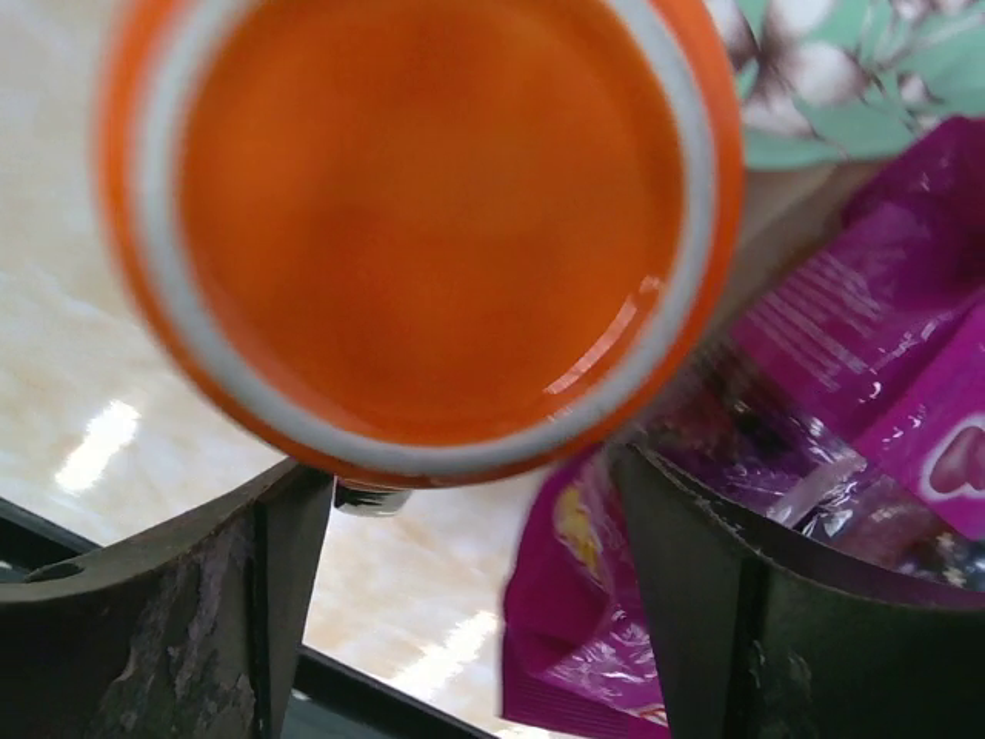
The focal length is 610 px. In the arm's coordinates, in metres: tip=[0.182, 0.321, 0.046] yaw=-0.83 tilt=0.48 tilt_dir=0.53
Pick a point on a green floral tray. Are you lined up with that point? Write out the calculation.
Green floral tray: at (839, 77)
Spot straight below the gripper: (466, 398)
Error right in the picture ≈ 0.092 m
Error up in the picture ≈ 0.087 m
Picture right, in the arm's axes = (cos(yaw), sin(yaw)) = (cos(-0.83), sin(-0.83)) = (0.675, -0.738)
Picture up, in the arm's axes = (-sin(yaw), cos(yaw)) = (0.738, 0.675)
Move = error right · picture right + error up · picture up = 0.092 · (0.675, -0.738) + 0.087 · (0.738, 0.675) = (0.126, -0.009) m
Target = tip + move = (0.182, 0.321) + (0.126, -0.009) = (0.308, 0.312) m
Length of the move = √(0.126² + (-0.009)²) = 0.126 m
Lined up (within 0.02 m)? 0.126 ≥ 0.02, so no
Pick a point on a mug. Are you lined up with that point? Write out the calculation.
Mug: at (422, 231)
Spot straight below the gripper: (466, 398)
Error right in the picture ≈ -0.013 m
Error up in the picture ≈ 0.063 m
Picture right, in the arm's axes = (cos(yaw), sin(yaw)) = (cos(-0.83), sin(-0.83)) = (0.675, -0.738)
Picture up, in the arm's axes = (-sin(yaw), cos(yaw)) = (0.738, 0.675)
Move = error right · picture right + error up · picture up = -0.013 · (0.675, -0.738) + 0.063 · (0.738, 0.675) = (0.038, 0.052) m
Target = tip + move = (0.182, 0.321) + (0.038, 0.052) = (0.220, 0.373) m
Length of the move = √(0.038² + 0.052²) = 0.064 m
Lined up (within 0.02 m)? 0.064 ≥ 0.02, so no
